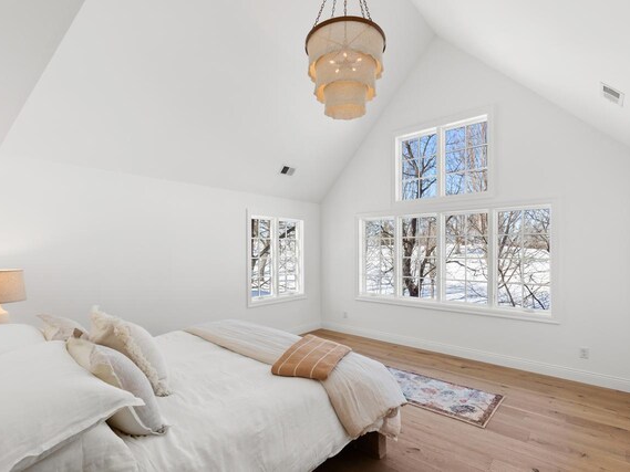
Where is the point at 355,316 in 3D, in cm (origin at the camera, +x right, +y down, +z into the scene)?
(65, 126, 527)

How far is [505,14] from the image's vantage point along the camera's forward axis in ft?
8.45

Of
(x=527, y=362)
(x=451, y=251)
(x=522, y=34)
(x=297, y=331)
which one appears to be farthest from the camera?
(x=297, y=331)

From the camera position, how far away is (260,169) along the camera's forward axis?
14.9 ft

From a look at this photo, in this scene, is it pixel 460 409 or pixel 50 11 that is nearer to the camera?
pixel 50 11

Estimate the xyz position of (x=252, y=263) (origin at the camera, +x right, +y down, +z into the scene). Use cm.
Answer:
(-90, 40, 496)

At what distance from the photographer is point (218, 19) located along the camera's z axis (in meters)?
2.86

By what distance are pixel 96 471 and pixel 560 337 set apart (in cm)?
406

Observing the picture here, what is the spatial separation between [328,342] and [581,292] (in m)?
2.83

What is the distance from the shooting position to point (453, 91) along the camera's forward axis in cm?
430

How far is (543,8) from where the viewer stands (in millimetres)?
2135

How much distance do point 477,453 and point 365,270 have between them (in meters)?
3.24

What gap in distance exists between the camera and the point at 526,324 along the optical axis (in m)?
3.69

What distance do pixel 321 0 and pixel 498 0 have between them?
155 centimetres

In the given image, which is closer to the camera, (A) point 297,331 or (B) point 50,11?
(B) point 50,11

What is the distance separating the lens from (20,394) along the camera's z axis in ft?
3.62

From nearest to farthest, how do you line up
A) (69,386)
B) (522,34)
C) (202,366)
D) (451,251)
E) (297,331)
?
1. (69,386)
2. (202,366)
3. (522,34)
4. (451,251)
5. (297,331)

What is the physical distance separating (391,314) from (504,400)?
6.56 feet

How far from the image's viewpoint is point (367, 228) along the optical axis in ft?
17.5

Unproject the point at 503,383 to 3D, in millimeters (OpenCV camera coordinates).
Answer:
(1902, 1487, 3350)

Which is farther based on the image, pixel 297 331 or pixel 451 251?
pixel 297 331

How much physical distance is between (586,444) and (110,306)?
4.24 metres

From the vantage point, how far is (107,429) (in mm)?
1210
